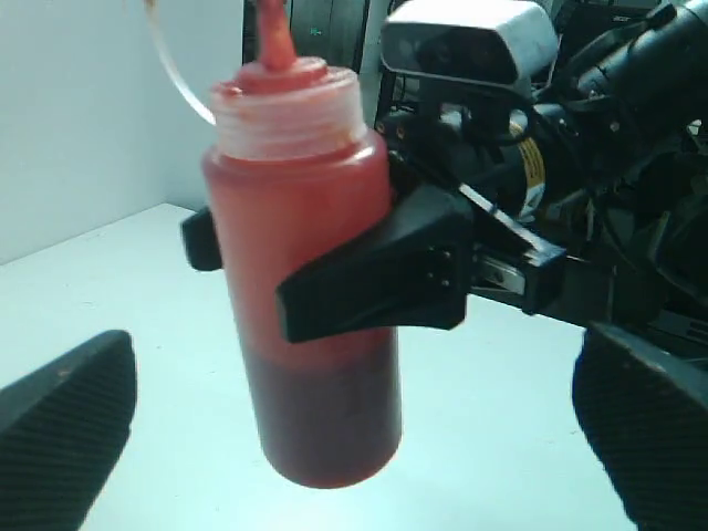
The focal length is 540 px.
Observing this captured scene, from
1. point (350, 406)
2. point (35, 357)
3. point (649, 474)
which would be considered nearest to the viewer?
point (649, 474)

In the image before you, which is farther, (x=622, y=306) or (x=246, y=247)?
(x=622, y=306)

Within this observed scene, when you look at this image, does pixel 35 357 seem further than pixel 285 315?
Yes

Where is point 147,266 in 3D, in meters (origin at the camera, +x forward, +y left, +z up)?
(0.654, 0.244, -0.030)

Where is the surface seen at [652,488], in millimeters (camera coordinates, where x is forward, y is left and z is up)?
(87, -48, -39)

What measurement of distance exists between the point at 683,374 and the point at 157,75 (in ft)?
2.468

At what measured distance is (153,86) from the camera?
72.7 centimetres

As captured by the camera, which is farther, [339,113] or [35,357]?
[35,357]

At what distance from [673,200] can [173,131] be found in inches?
74.64

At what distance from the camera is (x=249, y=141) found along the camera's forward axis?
14.4 centimetres

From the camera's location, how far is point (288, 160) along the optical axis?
0.475 ft

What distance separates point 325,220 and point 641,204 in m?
2.279

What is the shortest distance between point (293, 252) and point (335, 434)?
68 millimetres

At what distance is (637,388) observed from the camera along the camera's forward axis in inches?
3.52

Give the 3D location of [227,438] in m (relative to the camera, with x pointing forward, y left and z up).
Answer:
(0.416, 0.095, -0.150)

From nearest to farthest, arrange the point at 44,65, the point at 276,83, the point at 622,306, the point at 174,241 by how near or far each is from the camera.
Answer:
1. the point at 276,83
2. the point at 44,65
3. the point at 174,241
4. the point at 622,306

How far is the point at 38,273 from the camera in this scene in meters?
0.608

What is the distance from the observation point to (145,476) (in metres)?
0.376

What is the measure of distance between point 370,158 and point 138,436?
0.345m

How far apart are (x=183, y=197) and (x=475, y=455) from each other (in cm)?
59.4

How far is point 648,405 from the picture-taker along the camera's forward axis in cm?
8.7

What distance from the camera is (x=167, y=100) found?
0.760 meters

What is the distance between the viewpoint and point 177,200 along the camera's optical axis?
84.5cm
